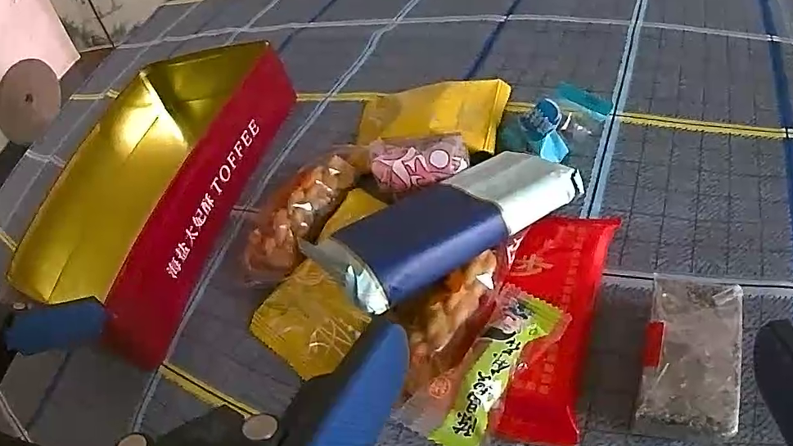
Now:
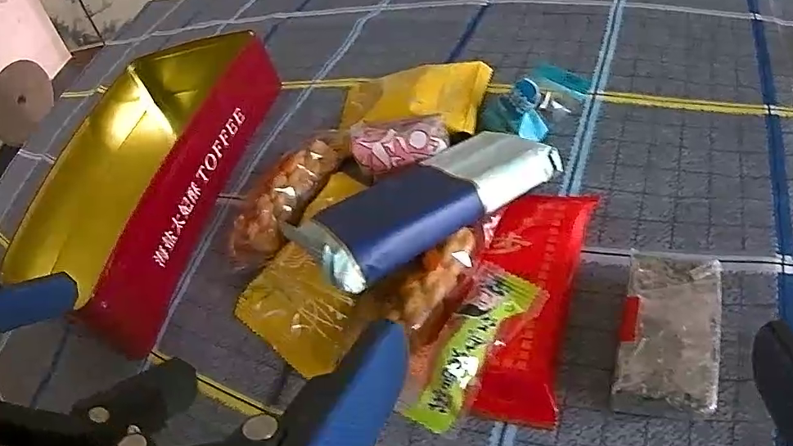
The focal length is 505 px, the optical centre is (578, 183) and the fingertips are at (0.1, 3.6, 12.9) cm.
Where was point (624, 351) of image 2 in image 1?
[648, 376]
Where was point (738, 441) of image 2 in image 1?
out of view
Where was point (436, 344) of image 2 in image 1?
[460, 367]
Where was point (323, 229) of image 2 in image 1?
[343, 248]
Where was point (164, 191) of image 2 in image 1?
[177, 201]
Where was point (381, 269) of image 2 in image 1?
[404, 290]
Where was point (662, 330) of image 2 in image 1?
[684, 355]
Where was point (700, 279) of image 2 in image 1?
[721, 304]
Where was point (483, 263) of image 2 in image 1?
[505, 285]
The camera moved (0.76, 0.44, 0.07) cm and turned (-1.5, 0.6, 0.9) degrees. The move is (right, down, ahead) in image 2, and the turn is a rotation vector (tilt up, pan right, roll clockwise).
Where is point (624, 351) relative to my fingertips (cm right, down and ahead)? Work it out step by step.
Same point in image 1: (648, 376)
Lens distortion: too large to triangulate
Estimated depth ≈ 16.5 cm
Right of the camera ≈ 1.6 cm
Down from the camera ≈ 5.7 cm
From the fingertips = (right, down, depth) - fingertips = (1.6, 5.7, 16.5) - (0.1, 3.6, 12.9) = (1.5, 2.1, 3.6) cm
Between the fingers? no
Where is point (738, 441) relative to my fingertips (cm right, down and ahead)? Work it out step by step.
Same point in image 1: out of view, so can't triangulate
Estimated depth ≈ 16.3 cm
Right of the camera ≈ 5.9 cm
Down from the camera ≈ 9.6 cm
From the fingertips = (right, down, depth) - fingertips = (5.9, 9.6, 16.3) - (0.1, 3.6, 12.9) = (5.8, 6.0, 3.4) cm
Between the fingers? no
